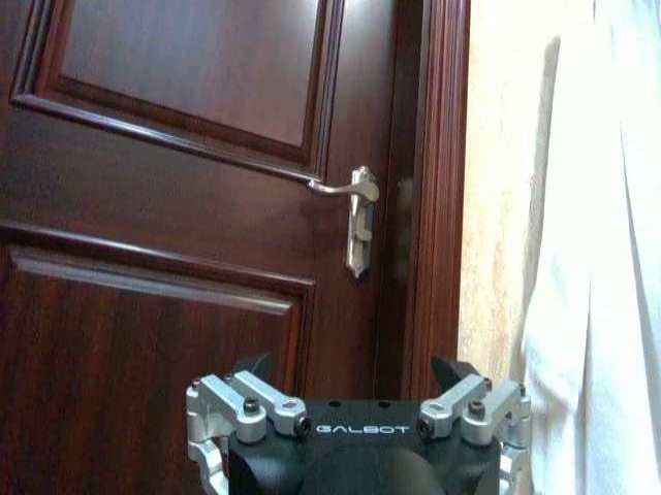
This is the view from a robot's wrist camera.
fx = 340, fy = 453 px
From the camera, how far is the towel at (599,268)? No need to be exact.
Roughly 0.58 metres.

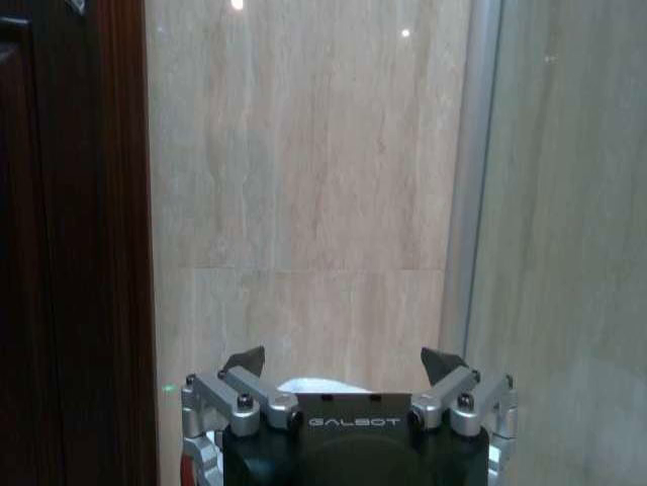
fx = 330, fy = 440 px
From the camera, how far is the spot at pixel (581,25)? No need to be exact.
Roughly 0.43 metres.

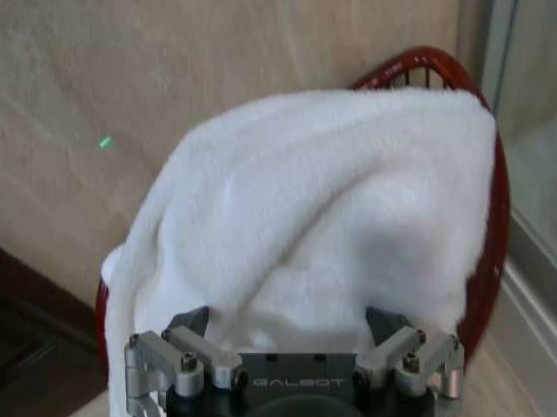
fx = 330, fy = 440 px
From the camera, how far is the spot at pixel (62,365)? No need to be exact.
Roughly 0.61 metres.

